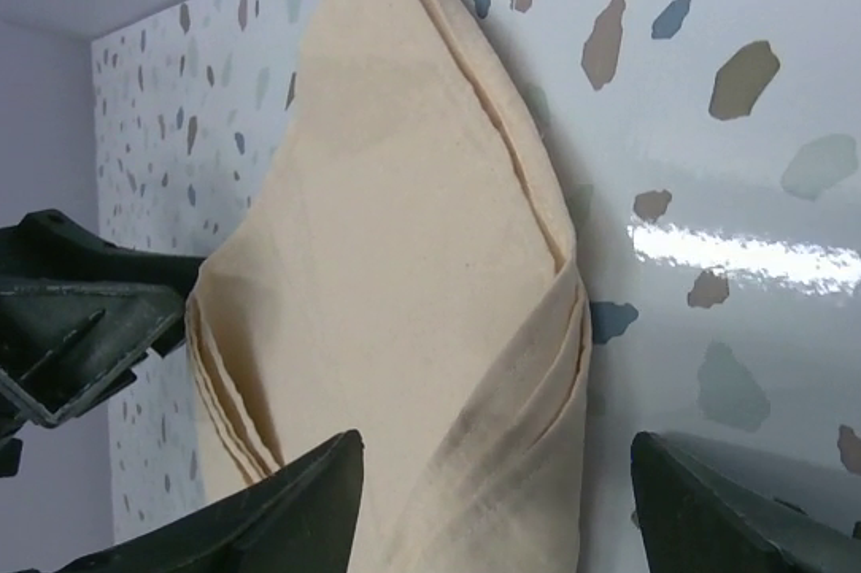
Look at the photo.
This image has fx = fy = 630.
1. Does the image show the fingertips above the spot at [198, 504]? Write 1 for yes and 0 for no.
1
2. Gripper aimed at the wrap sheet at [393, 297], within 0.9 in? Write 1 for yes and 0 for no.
0
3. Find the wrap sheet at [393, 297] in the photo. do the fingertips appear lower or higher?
lower
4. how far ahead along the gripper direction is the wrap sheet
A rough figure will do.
3 in
